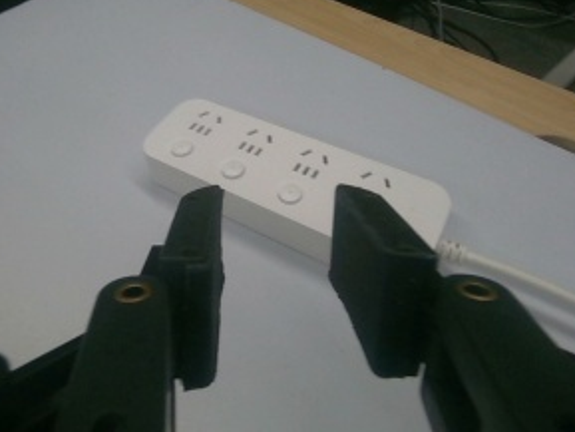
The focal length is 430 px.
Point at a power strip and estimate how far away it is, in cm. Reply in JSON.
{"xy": [279, 170], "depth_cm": 27.6}
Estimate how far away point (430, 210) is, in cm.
24.7
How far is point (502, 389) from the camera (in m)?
0.051
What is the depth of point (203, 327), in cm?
7.6
